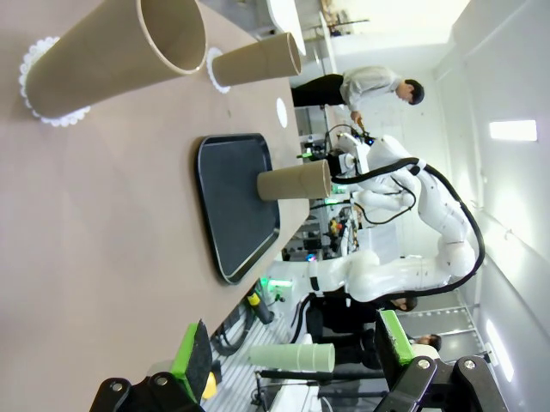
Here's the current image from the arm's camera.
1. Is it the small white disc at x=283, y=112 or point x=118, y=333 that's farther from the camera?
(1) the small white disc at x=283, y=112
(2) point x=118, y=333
(1) the small white disc at x=283, y=112
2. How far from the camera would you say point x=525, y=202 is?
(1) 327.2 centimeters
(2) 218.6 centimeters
(2) 218.6 centimeters
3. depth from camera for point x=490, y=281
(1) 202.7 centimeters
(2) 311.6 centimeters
(2) 311.6 centimeters
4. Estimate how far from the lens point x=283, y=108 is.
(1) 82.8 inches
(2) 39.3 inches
(2) 39.3 inches
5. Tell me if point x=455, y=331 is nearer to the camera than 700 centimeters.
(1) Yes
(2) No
(1) Yes
